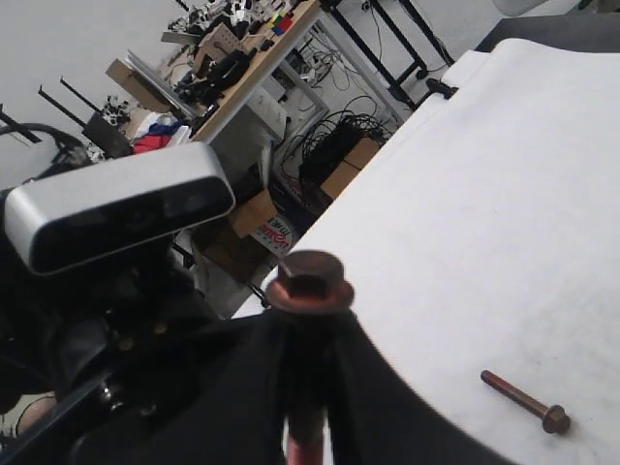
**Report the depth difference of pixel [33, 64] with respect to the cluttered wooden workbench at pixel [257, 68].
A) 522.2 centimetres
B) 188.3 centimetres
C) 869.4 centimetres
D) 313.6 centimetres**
B

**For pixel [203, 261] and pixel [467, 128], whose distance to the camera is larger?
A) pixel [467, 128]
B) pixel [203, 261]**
B

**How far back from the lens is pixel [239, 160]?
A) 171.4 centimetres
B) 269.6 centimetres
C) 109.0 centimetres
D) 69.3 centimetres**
B

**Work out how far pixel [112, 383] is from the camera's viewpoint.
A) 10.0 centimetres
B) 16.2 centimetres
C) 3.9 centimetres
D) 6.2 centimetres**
B

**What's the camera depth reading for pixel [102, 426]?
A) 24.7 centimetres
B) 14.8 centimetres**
B

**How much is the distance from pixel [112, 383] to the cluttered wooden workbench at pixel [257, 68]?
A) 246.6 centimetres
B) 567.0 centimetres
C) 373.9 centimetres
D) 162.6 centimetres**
D

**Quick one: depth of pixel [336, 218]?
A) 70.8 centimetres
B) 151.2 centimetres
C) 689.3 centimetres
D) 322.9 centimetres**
A

